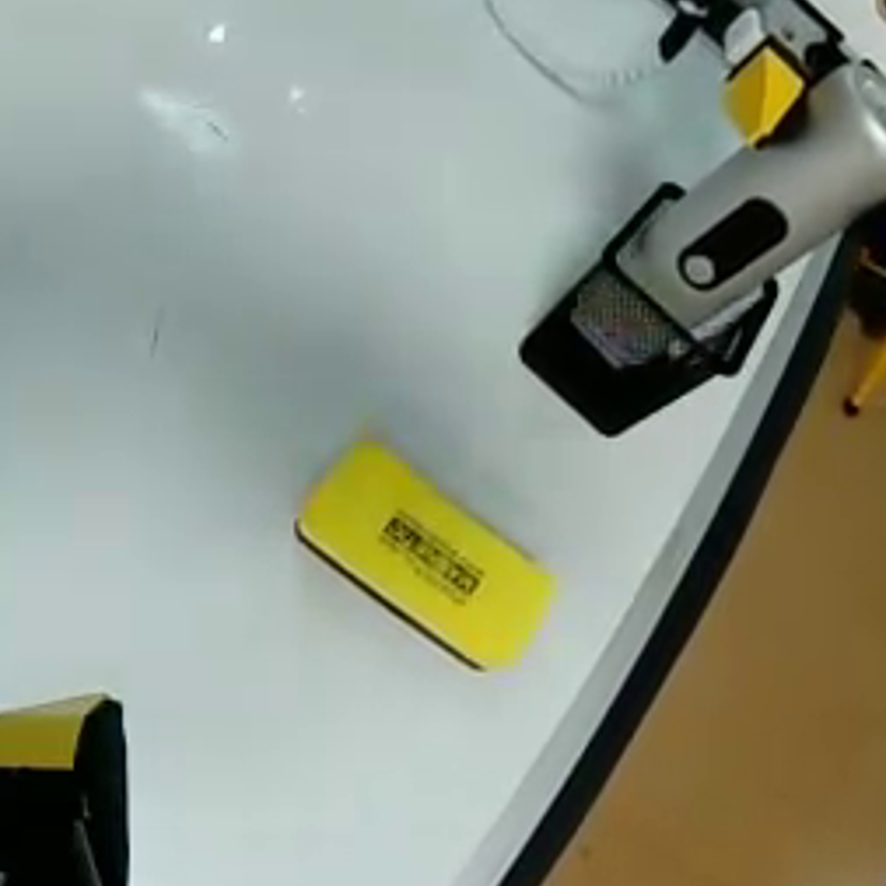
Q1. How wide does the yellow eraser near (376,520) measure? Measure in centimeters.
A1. 4.9

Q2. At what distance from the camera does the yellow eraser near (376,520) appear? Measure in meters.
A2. 0.295

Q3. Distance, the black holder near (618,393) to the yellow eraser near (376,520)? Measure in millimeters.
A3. 142

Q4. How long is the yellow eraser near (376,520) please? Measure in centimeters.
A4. 10.7

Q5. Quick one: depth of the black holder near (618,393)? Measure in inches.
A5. 14.7

